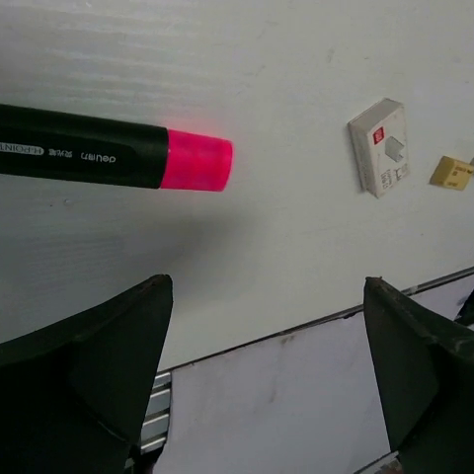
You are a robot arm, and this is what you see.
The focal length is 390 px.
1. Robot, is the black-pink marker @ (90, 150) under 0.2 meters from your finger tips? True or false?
true
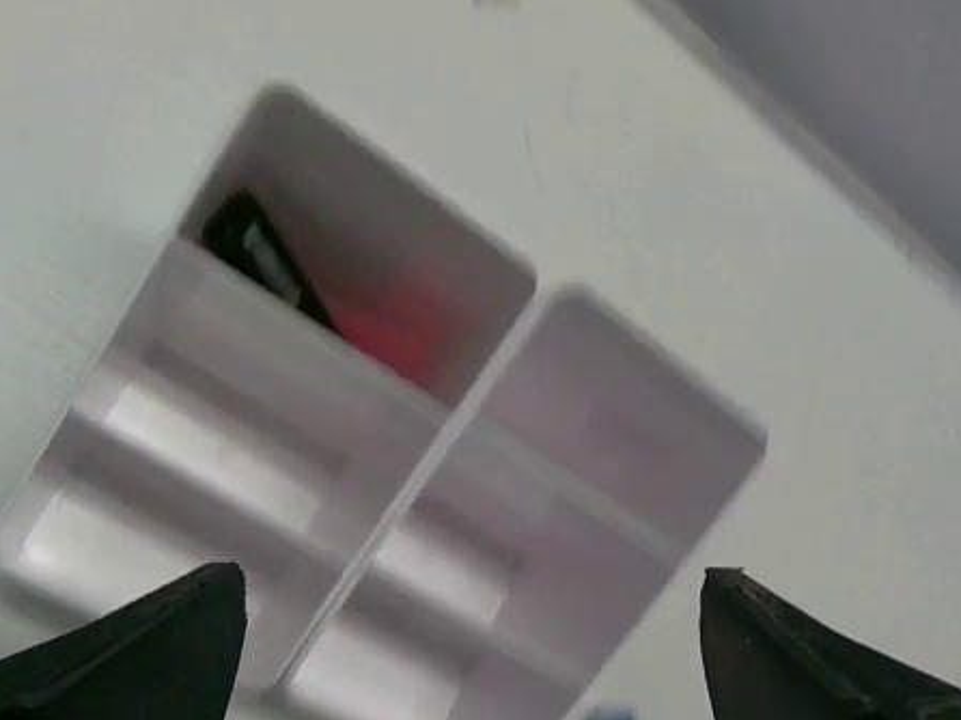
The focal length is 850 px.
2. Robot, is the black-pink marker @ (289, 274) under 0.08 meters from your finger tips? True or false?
false
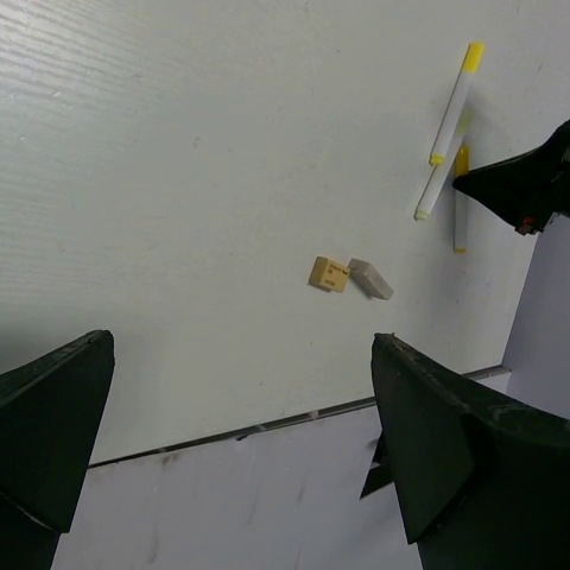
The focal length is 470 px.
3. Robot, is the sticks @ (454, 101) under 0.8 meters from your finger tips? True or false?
true
